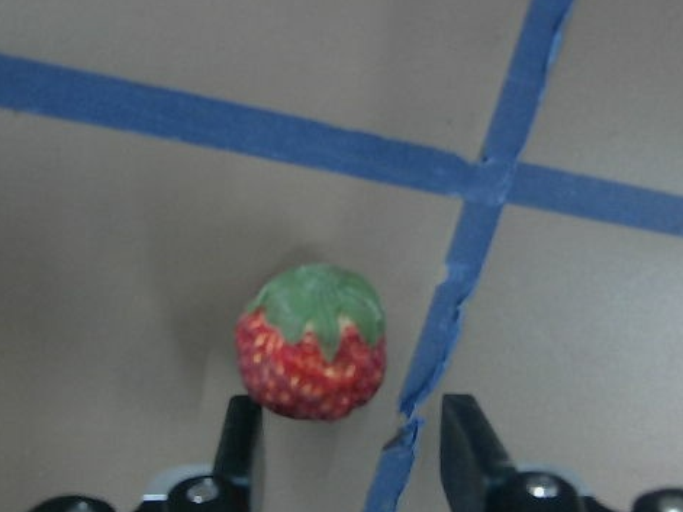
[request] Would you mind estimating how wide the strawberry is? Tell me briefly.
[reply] Around 1.2 inches across.
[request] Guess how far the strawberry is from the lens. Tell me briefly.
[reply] Maybe 5.1 inches.
